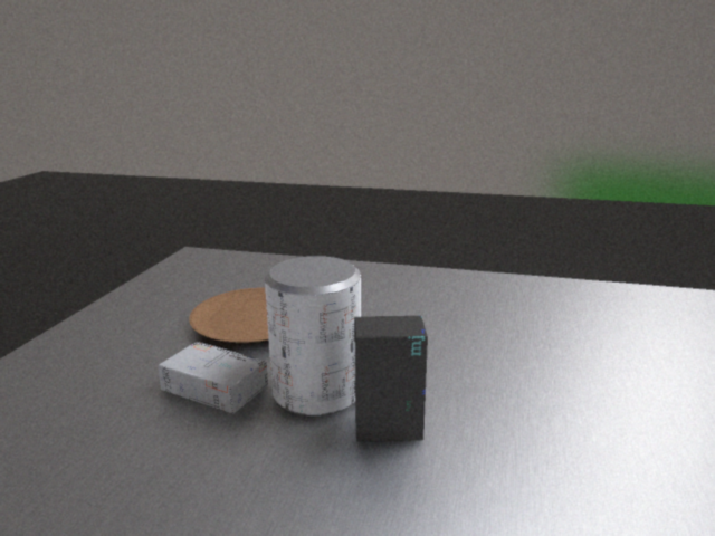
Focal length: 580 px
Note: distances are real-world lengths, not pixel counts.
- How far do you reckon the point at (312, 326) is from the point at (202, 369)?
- 0.12 m
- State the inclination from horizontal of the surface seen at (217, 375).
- 1°
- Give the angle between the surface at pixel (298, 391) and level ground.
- 90°
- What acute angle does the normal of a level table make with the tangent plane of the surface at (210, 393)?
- 0°
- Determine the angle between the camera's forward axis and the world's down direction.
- 69°
